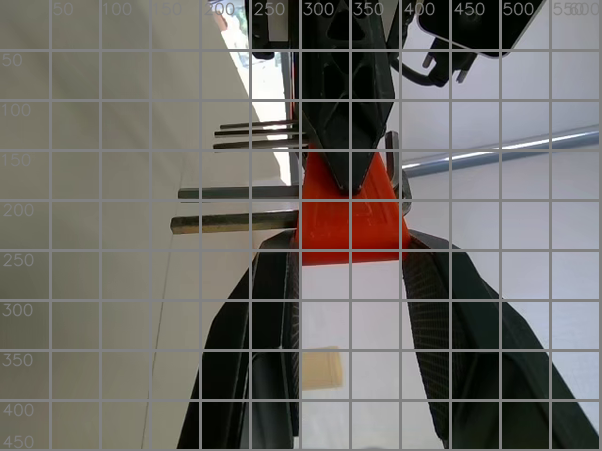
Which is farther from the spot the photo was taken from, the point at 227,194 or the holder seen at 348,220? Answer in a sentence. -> Looking at the point at 227,194 and the holder seen at 348,220, the one further back is the point at 227,194.
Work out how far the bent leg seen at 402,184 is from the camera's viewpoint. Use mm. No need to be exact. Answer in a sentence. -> From the viewpoint of this photo, the bent leg seen at 402,184 is 133mm away.
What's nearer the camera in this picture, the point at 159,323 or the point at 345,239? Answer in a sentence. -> For the point at 159,323 versus the point at 345,239, closer to the camera is the point at 345,239.
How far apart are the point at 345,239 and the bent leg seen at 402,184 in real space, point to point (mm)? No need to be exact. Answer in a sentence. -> The vector from the point at 345,239 to the bent leg seen at 402,184 has a length of 55mm.
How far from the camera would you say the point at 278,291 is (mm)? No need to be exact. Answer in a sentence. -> The distance from the camera to the point at 278,291 comes out to 68mm.
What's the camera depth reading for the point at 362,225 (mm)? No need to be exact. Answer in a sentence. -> The distance from the camera to the point at 362,225 is 91mm.
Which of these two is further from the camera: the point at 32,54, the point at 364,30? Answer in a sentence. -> In terms of distance to the camera, between the point at 32,54 and the point at 364,30 the larger belongs to the point at 32,54.
